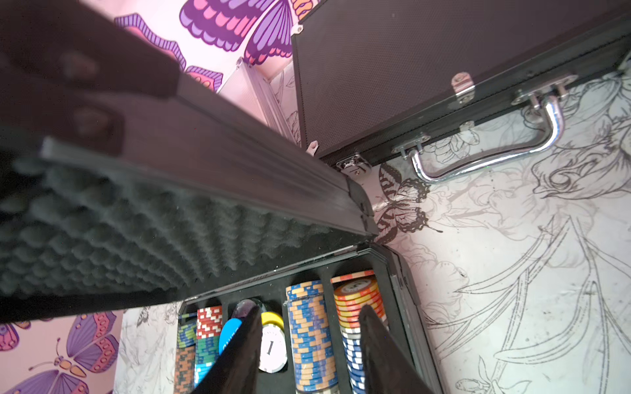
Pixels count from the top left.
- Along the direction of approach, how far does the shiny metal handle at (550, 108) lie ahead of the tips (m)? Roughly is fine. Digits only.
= 0.11
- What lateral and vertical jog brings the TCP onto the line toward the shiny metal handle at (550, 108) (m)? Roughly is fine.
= right: 0.17 / up: 0.07
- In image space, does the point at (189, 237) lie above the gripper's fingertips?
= yes
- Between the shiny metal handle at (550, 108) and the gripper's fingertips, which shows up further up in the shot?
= the shiny metal handle at (550, 108)
